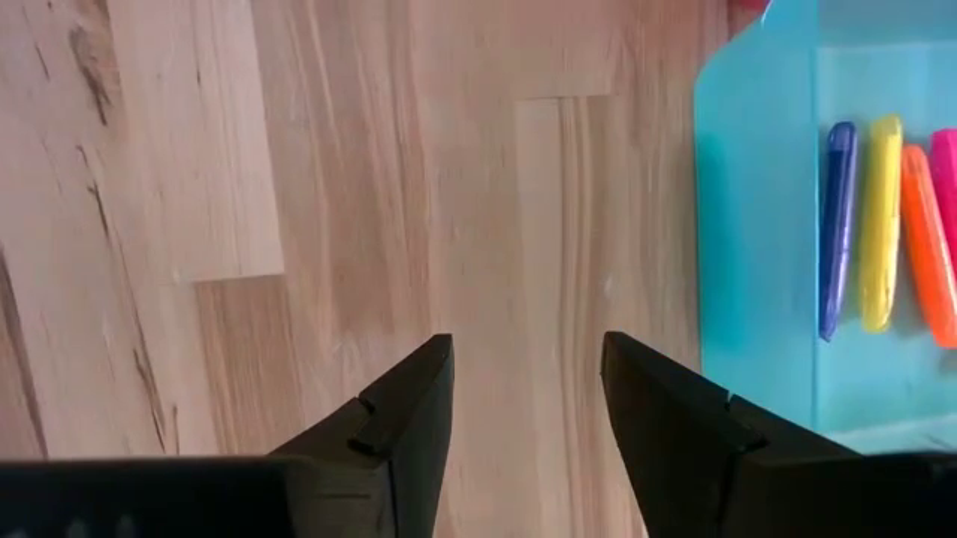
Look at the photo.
Question: What's the lateral misalignment of the orange marker relative to the jaws in inches? Leave out the unit. Positive means right.
Answer: 6.8

Question: Is the orange marker still farther away than 6 inches along the line the tool tip is pointing? True or false?
Answer: False.

